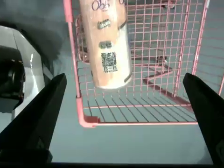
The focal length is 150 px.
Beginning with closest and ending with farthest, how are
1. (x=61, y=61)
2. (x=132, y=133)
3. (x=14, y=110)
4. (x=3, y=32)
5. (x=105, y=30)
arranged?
(x=105, y=30) < (x=3, y=32) < (x=14, y=110) < (x=61, y=61) < (x=132, y=133)

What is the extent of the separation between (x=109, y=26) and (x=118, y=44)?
3.4cm

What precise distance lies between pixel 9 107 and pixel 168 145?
1.465 m

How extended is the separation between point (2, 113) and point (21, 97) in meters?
0.279

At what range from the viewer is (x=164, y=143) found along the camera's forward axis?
5.094 feet

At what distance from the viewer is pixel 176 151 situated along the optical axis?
5.381 feet

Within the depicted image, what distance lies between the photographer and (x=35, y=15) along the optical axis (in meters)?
0.886

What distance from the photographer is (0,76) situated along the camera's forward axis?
76.1cm

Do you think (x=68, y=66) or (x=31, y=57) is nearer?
(x=31, y=57)

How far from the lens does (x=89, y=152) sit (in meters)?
1.459

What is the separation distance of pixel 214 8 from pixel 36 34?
1.203 meters

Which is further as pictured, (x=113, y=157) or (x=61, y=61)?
(x=113, y=157)

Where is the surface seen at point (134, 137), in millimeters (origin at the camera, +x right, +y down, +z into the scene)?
(213, 506, 1451)

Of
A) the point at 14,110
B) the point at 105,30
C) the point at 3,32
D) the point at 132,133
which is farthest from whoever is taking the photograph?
the point at 132,133

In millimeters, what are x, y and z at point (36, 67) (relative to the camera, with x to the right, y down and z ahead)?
(-382, -84, 772)

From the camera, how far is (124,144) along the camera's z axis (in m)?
1.477

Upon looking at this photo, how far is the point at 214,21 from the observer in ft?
3.468

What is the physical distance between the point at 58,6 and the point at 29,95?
1.760ft

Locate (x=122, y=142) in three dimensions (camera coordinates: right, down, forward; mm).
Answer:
(102, 563, 1460)

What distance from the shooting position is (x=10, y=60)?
2.511 feet

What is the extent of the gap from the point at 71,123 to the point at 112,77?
109.6 cm

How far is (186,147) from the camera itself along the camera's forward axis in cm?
163.2

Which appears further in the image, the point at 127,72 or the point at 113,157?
the point at 113,157
